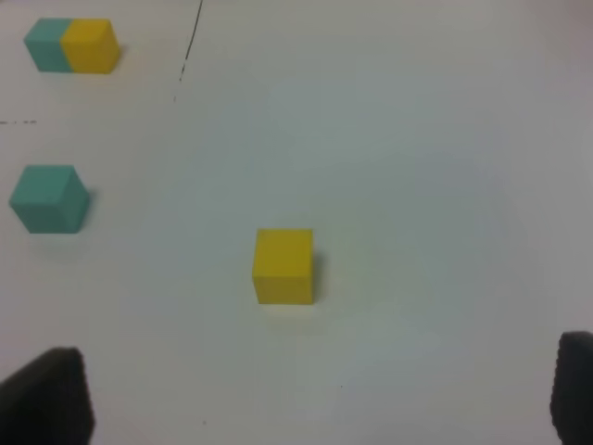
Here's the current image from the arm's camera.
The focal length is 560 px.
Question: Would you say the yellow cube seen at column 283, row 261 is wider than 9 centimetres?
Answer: no

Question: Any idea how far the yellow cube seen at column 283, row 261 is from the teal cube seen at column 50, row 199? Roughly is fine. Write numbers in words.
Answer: nineteen centimetres

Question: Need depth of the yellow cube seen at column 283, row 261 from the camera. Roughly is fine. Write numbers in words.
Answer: thirty-nine centimetres

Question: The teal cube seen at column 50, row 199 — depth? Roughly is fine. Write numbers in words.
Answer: forty-three centimetres

